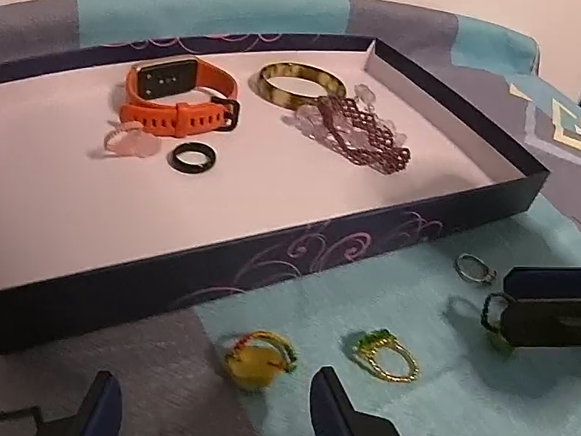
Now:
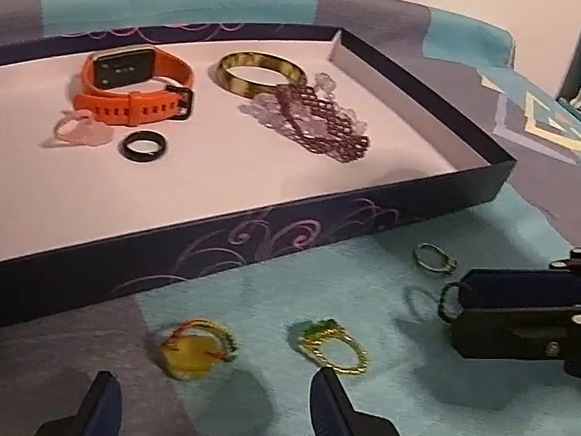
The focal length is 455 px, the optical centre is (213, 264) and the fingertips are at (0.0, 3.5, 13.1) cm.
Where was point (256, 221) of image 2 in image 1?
[313, 235]
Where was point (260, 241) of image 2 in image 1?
[316, 253]
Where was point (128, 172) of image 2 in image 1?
[179, 184]
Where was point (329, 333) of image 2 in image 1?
[384, 342]
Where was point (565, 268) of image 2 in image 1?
out of view
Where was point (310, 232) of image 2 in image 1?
[361, 244]
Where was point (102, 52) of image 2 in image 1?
[144, 63]
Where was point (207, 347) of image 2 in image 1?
[269, 358]
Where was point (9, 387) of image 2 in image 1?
[72, 399]
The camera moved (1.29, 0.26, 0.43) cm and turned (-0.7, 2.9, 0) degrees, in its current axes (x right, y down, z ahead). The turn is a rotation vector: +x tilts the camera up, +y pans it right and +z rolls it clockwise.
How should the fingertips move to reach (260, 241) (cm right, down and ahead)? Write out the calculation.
In image 1: (316, 253)
Lens distortion: small
Corrected for the turn = (316, 253) rotated by (0.7, -2.9, 0) degrees = (292, 248)
Parallax in x = 292 - 260 = 32 px
Pixels from centre = 292 - 213 = 79 px
Depth = (focal length × move right - pixels from centre × move ahead) / parallax = (455 × 1.29 - 79 × 0.43) / 32 = (586.95 - 33.97) / 32 = 552.98 / 32 = 17.3 cm
Right of the camera = (x - centre x) × depth / focal length = (260 - 213) × 17.3 / 455 = 1.8 cm
Down from the camera = (y - centre y) × depth / focal length = (241 - 264) × 17.3 / 455 = -0.9 cm
Offset = (right, down, depth) - fingertips = (1.8, -0.9, 17.3) - (0.0, 3.5, 13.1) = (1.8, -4.4, 4.2) cm
Is that point where the fingertips would close? no
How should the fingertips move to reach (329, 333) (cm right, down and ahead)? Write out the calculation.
In image 1: (384, 342)
Lens distortion: too large to triangulate
Estimated depth ≈ 15.5 cm
Right of the camera ≈ 4.1 cm
Down from the camera ≈ 2.4 cm
Offset = (right, down, depth) - fingertips = (4.1, 2.4, 15.5) - (0.0, 3.5, 13.1) = (4.1, -1.1, 2.4) cm
Is that point where the fingertips would close? no
